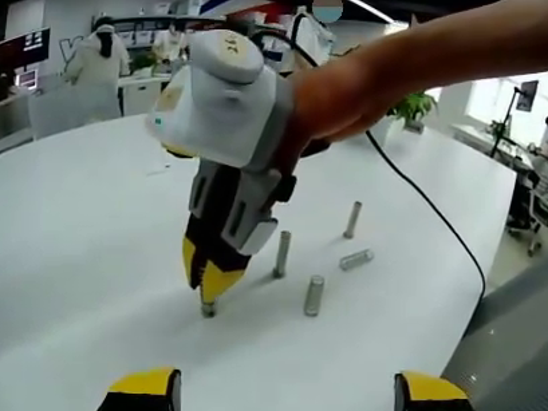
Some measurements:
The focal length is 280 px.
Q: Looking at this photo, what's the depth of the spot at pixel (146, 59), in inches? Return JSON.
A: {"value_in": 116.9}
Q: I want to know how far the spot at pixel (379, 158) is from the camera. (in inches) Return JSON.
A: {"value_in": 31.9}
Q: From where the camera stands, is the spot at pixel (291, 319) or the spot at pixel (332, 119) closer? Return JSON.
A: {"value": "spot at pixel (332, 119)"}
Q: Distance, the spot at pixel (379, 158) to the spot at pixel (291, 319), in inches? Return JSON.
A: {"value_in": 26.4}
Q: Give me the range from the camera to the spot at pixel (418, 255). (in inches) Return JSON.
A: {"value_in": 15.6}
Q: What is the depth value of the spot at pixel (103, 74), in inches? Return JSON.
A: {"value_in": 76.0}
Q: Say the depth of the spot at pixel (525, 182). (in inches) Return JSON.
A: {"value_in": 86.3}
